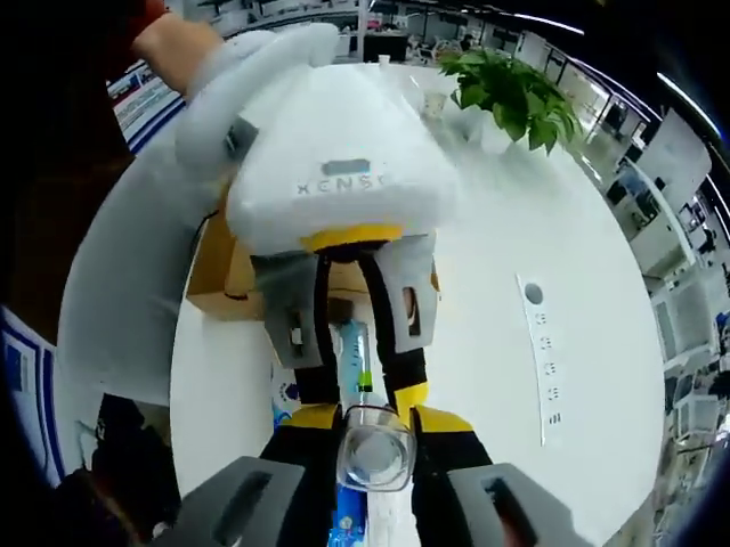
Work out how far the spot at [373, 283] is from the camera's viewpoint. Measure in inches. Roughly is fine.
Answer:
Somewhere near 5 in.
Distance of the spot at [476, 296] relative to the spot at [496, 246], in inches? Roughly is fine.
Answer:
Straight line: 5 in.
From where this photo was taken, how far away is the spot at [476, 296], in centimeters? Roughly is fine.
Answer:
Approximately 34 cm.
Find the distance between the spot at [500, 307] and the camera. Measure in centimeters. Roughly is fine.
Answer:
Maybe 33 cm.
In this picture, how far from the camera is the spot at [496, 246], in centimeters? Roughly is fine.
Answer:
Estimated at 38 cm.
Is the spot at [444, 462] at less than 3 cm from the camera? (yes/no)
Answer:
No
